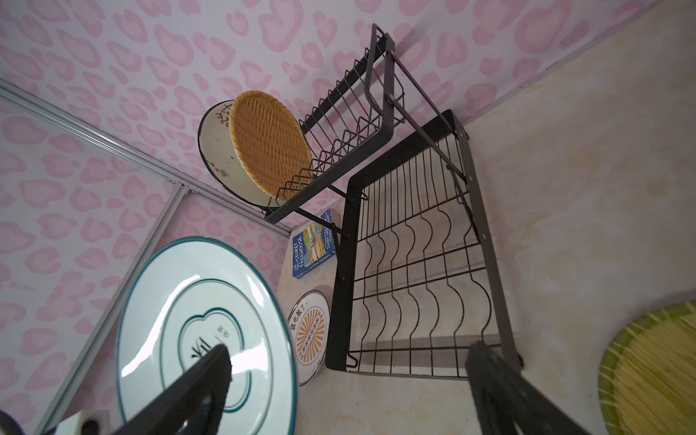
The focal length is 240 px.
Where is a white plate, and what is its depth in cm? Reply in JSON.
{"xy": [308, 320], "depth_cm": 62.7}
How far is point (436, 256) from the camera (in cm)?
42.2
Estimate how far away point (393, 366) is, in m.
0.401
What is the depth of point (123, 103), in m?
0.616
